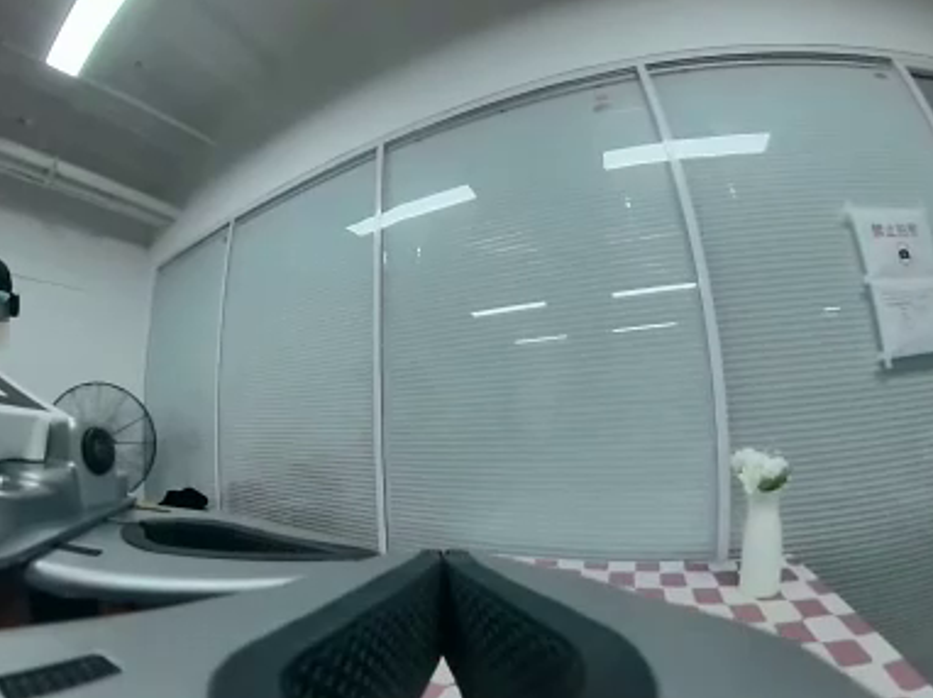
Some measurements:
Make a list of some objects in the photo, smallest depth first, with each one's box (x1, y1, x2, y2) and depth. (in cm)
white flower vase: [740, 491, 784, 600], 59.7 cm
fluorescent ceiling light: [603, 134, 769, 171], 90.0 cm

